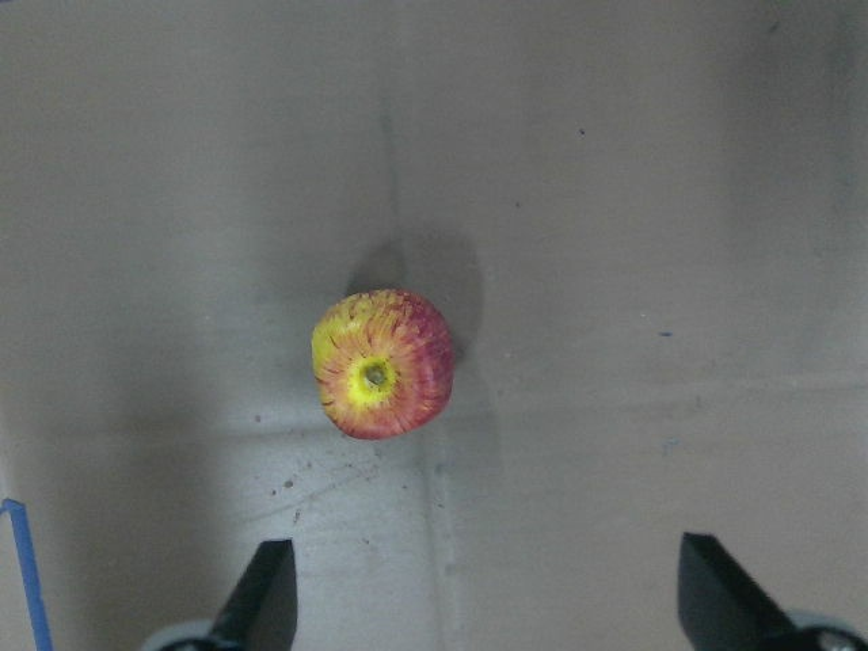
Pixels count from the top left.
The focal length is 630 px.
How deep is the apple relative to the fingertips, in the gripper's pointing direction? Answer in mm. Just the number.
112
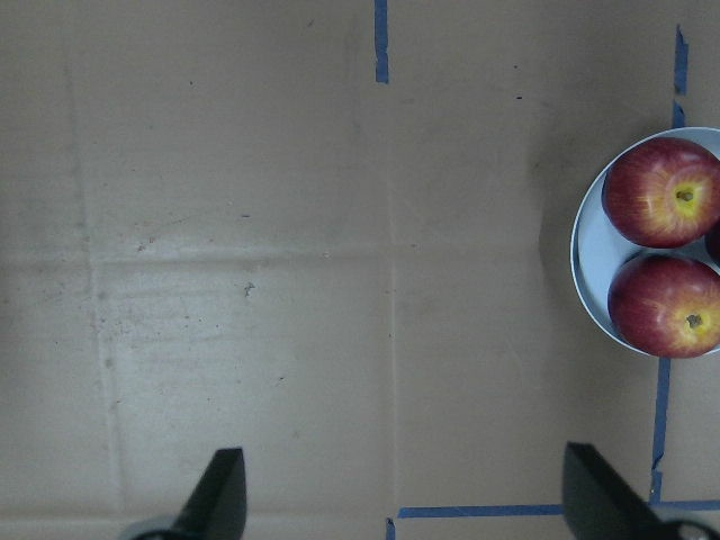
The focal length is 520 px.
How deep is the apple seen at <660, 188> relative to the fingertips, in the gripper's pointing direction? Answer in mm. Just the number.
202
